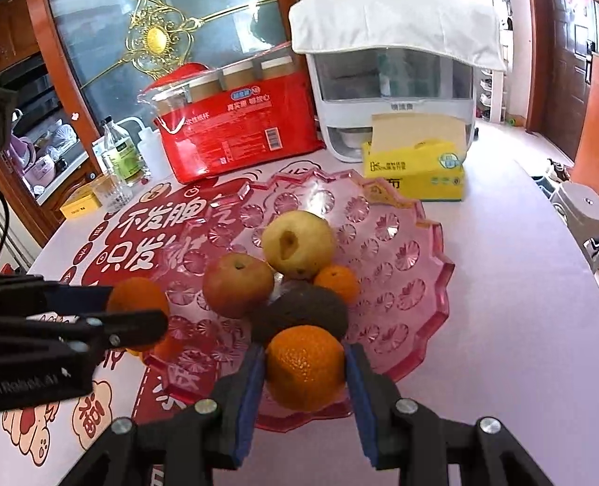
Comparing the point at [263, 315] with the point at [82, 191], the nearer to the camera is the point at [263, 315].
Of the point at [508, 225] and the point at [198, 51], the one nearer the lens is the point at [508, 225].
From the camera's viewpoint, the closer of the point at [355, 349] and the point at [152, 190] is the point at [355, 349].
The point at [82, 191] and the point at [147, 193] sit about 11.4 inches from each other.
